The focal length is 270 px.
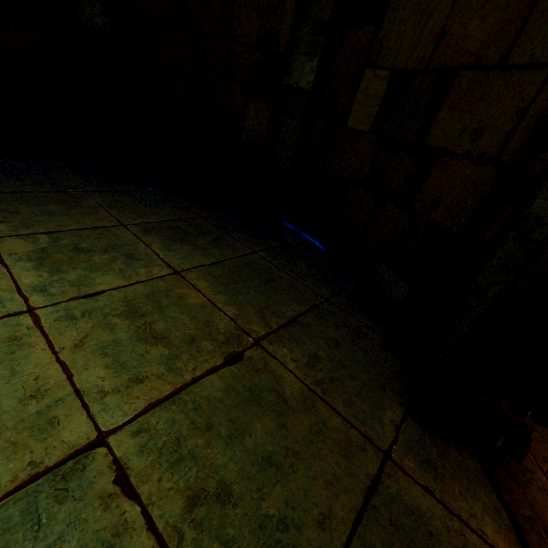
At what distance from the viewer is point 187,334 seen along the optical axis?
2061mm

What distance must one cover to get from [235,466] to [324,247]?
10.2 ft

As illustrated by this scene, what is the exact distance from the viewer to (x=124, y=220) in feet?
10.9

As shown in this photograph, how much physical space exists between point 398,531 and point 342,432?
49cm

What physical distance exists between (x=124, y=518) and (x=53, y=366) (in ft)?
3.05

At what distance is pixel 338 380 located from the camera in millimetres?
2064

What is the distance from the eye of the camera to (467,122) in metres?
2.35

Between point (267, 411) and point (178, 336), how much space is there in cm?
83

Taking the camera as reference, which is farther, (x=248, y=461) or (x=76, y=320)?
(x=76, y=320)

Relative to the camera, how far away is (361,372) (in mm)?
2195

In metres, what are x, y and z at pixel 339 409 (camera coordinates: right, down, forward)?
(0.44, 0.92, 1.85)

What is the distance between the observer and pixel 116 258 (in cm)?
264

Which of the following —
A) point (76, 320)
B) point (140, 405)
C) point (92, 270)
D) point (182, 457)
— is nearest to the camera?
point (182, 457)

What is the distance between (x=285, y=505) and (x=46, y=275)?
2.35 metres

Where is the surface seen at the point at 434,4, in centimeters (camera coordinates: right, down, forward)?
(153, -256, 261)

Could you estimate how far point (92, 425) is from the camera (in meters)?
1.38

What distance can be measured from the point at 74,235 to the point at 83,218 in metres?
0.44

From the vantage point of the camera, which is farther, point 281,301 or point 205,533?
point 281,301

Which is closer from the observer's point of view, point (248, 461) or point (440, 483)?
point (248, 461)

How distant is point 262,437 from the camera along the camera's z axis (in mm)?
1558

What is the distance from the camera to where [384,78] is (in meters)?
3.08

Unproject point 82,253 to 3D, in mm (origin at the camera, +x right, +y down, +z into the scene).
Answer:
(-1786, -188, 2557)

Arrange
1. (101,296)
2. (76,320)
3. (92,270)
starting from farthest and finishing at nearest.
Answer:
(92,270) → (101,296) → (76,320)
